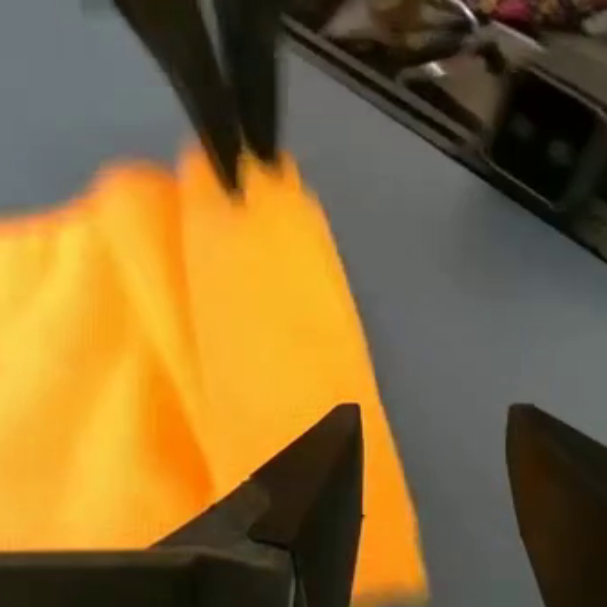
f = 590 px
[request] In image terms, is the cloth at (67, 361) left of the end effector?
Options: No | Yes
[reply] Yes
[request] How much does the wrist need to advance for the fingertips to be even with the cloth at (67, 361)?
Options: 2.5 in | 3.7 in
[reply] 2.5 in
